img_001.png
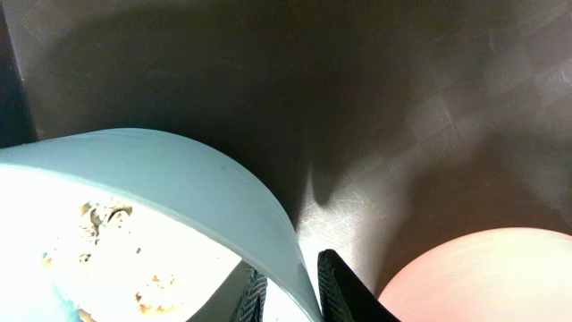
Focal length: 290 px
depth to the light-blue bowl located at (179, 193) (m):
0.066
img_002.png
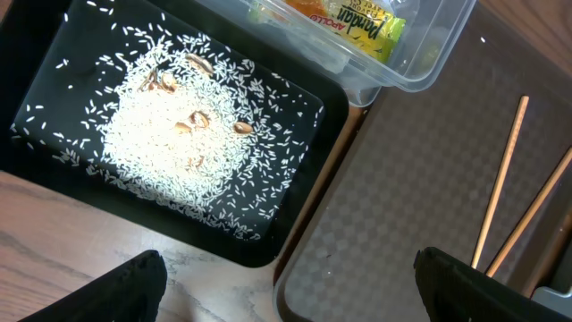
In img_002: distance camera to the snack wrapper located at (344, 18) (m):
0.262
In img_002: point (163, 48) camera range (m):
0.269
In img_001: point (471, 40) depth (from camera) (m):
0.083
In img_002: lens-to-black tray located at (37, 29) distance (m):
0.239
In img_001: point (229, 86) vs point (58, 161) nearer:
point (58, 161)
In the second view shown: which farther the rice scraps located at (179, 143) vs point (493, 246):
point (493, 246)
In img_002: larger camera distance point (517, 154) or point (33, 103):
point (517, 154)
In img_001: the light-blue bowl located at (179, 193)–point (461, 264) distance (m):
0.114
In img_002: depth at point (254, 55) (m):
0.281
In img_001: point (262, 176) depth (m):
0.103
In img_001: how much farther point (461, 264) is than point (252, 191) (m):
0.027
